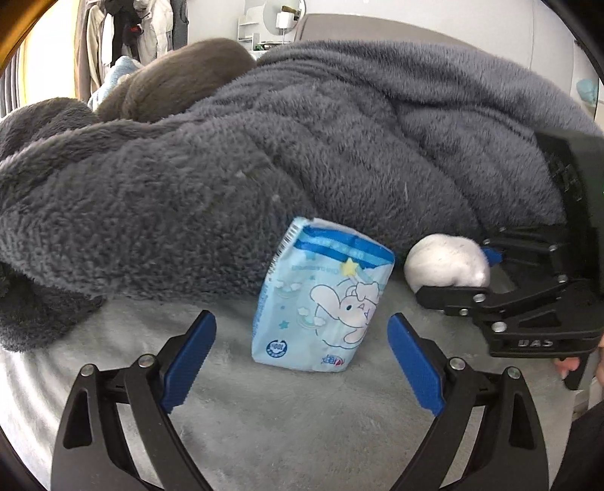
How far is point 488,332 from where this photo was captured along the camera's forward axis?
90 mm

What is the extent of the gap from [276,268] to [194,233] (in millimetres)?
39

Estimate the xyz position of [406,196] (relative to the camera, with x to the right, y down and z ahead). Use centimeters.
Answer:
(7.0, -3.5, 13.9)

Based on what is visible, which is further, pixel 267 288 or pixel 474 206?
pixel 474 206

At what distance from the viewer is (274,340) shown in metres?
0.106

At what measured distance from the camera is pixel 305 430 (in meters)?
0.090

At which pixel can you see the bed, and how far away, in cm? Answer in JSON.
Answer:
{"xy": [287, 423], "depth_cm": 9.2}

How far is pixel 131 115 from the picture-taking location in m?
0.158

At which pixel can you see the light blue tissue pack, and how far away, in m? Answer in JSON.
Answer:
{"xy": [321, 298], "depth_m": 0.105}

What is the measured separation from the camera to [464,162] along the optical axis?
0.167 meters

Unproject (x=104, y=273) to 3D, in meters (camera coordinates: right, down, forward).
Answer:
(-0.083, 0.010, 0.072)

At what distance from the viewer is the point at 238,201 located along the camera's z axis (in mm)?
102

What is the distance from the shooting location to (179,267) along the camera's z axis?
92 mm

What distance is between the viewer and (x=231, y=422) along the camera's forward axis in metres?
0.089

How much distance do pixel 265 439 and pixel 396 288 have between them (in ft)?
0.441

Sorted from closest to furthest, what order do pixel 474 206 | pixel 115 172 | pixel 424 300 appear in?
pixel 115 172, pixel 424 300, pixel 474 206

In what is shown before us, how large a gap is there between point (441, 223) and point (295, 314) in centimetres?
13.2

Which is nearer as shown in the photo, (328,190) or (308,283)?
(308,283)

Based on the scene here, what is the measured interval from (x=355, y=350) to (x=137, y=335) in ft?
0.446
